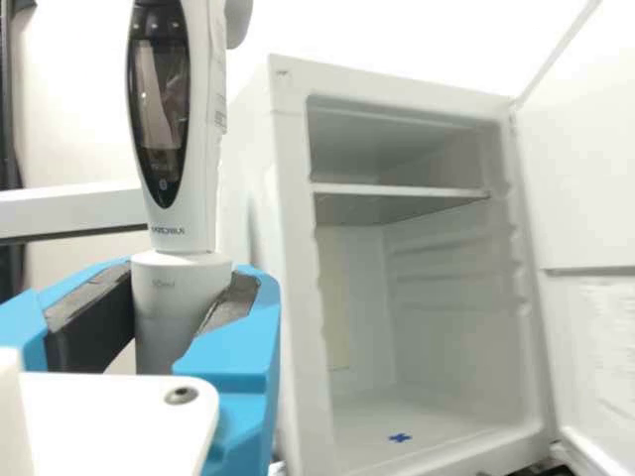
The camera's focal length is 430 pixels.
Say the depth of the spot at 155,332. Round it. 12 cm
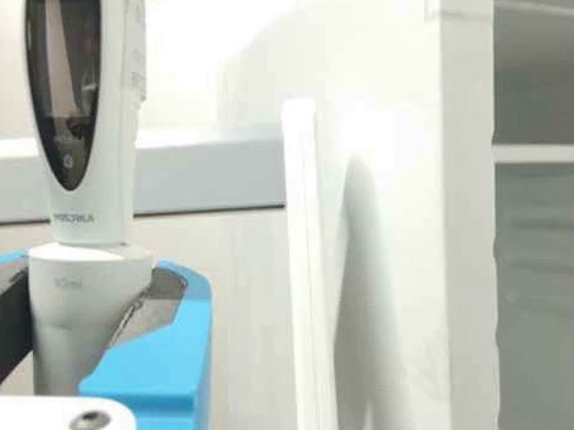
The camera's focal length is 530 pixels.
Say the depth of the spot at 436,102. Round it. 27 cm
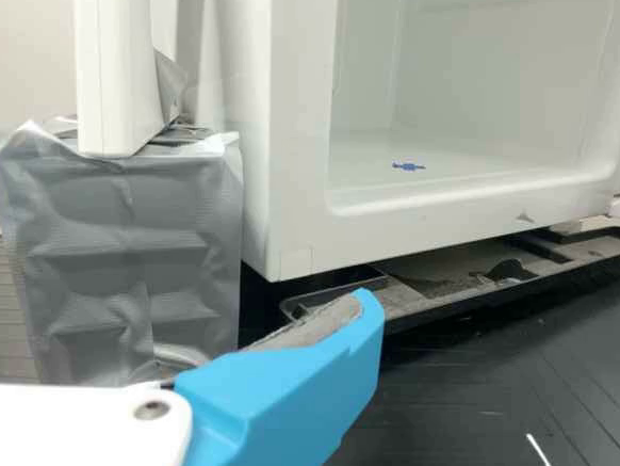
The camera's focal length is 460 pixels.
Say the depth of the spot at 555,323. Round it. 30 cm
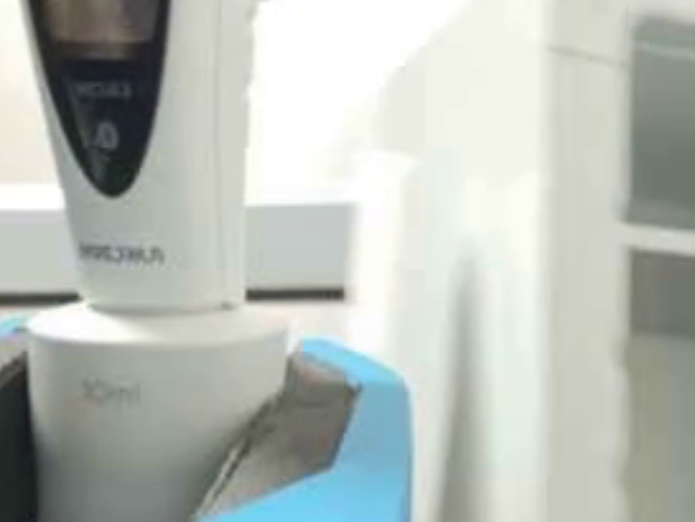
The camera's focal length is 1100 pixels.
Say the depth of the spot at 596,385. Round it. 40 cm
